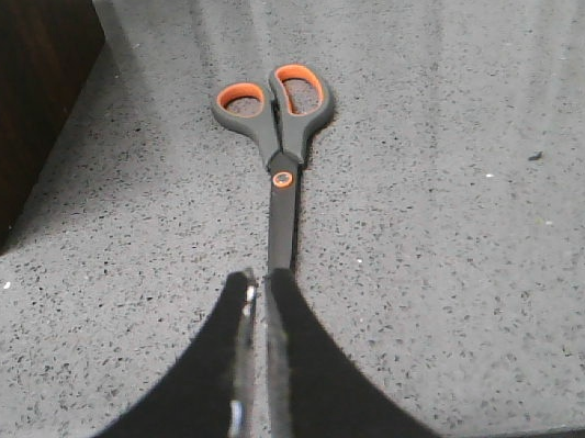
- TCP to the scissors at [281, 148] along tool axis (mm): 198
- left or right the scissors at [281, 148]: right
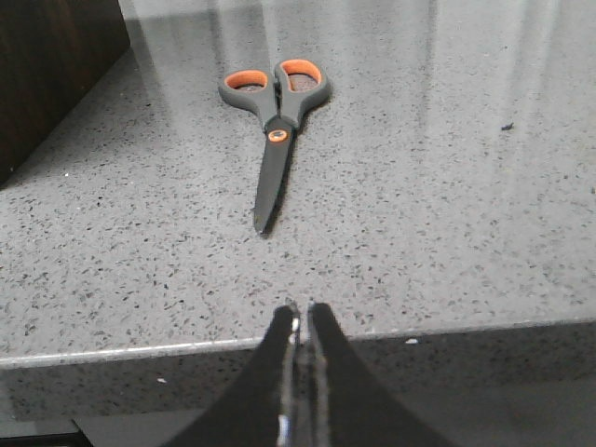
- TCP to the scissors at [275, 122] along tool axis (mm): 183
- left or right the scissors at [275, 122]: left
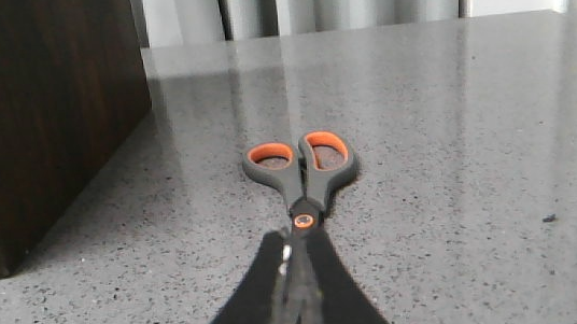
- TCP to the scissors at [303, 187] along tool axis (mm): 195
